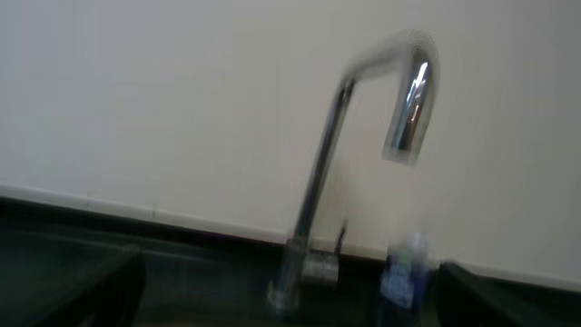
Between pixel x=234, y=119 and the faucet near x=321, y=164, the one that comes first in depth is the faucet near x=321, y=164.
The camera's distance to the small bottle near x=402, y=271 comes out to 49 cm.
The distance between the lens and pixel x=429, y=302 is 54 cm.
